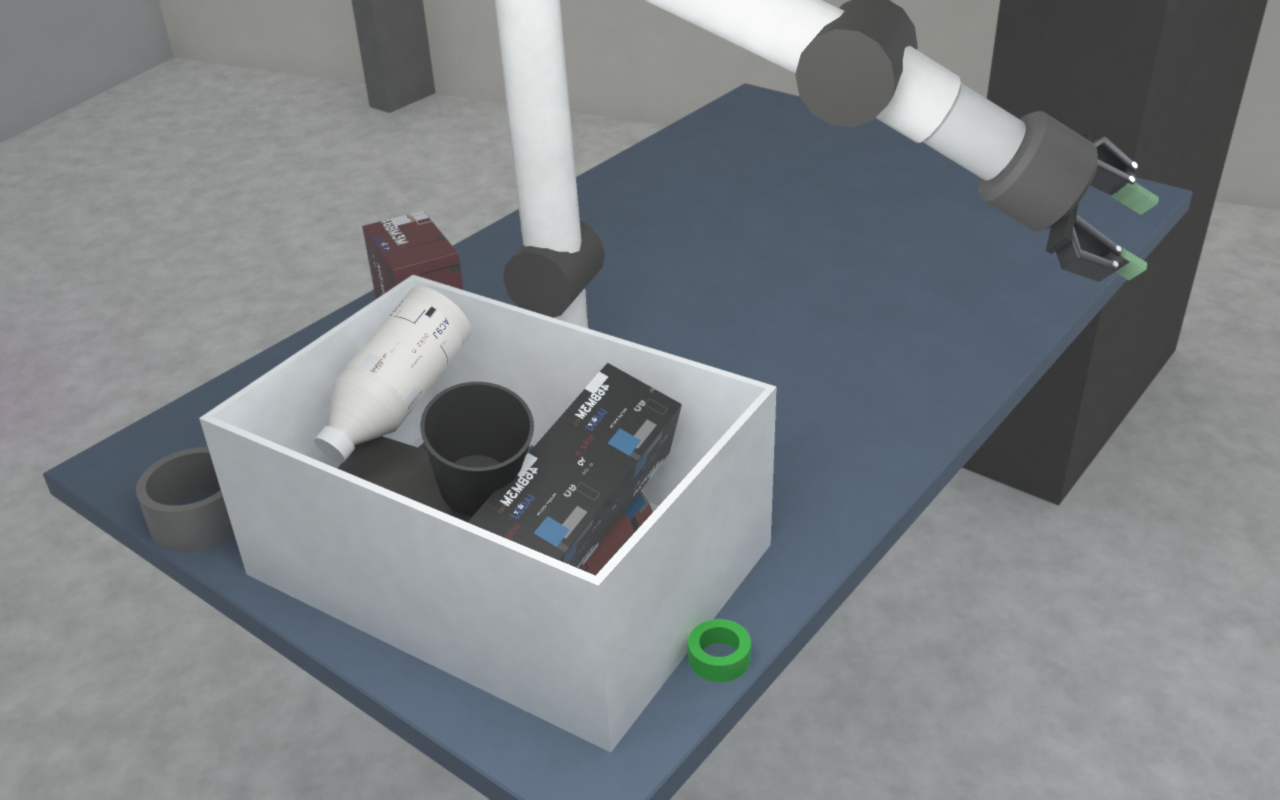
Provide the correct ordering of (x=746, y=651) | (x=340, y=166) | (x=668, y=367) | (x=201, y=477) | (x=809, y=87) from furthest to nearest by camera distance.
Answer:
(x=340, y=166)
(x=201, y=477)
(x=668, y=367)
(x=746, y=651)
(x=809, y=87)

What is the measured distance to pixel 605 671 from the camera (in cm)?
84.9

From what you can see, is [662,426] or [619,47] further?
[619,47]

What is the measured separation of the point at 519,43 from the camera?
1011 mm

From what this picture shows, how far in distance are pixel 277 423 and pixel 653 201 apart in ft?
2.419

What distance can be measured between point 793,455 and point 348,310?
57.3 cm

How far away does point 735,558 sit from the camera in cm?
101.0

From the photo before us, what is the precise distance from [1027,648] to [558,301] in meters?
1.256

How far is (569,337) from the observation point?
1.067m

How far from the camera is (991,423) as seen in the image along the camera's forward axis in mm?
1229

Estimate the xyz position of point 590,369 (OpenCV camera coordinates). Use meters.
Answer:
(-0.044, -0.027, 1.074)

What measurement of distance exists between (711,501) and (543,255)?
31.2 centimetres

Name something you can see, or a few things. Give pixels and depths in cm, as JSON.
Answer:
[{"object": "cup", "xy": [475, 441], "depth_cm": 96.9}]

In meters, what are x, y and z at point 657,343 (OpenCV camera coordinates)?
(0.019, -0.062, 1.349)

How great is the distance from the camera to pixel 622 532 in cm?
101.2

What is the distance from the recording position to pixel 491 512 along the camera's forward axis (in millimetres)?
904

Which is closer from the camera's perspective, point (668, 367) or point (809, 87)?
point (809, 87)

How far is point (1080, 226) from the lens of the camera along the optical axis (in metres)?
0.892
